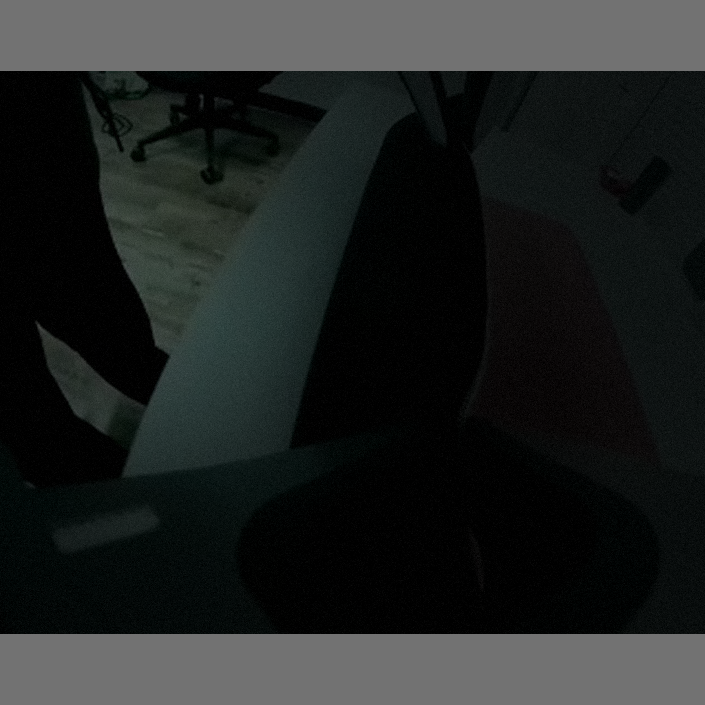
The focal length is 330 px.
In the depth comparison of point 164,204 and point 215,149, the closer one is point 164,204.
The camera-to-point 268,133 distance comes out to 1.513 m.
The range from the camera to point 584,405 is 0.226 m.
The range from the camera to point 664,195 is 0.385 m.
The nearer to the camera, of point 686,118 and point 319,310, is point 319,310.
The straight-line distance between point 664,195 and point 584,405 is 0.517 m.
